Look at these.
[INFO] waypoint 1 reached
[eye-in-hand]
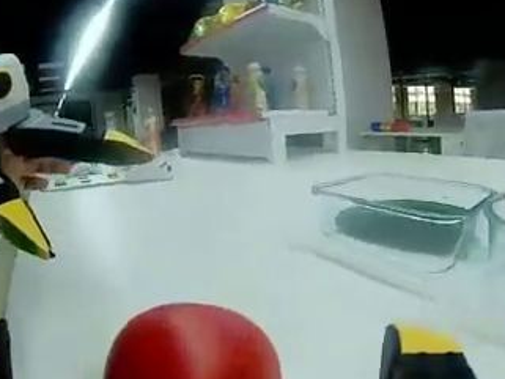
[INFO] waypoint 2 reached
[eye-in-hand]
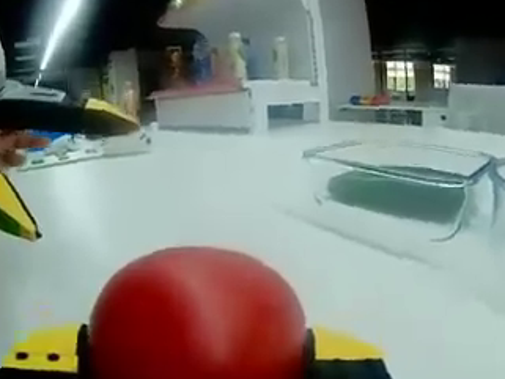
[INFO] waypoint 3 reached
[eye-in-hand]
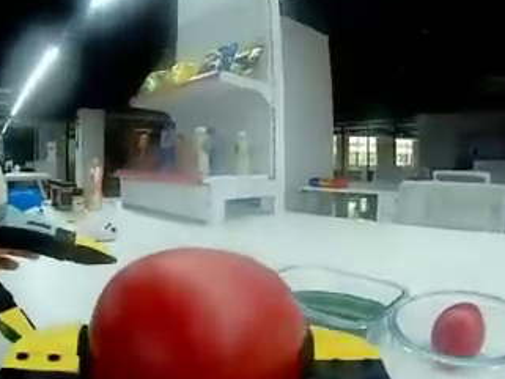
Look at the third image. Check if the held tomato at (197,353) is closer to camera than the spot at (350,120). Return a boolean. true
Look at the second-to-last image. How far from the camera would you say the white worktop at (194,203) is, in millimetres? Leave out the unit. 403
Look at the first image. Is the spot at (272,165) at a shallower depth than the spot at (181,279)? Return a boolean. false
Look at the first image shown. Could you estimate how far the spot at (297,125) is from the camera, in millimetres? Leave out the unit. 1127
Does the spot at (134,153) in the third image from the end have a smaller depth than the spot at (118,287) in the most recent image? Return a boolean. false
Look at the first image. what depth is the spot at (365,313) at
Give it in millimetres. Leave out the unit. 221
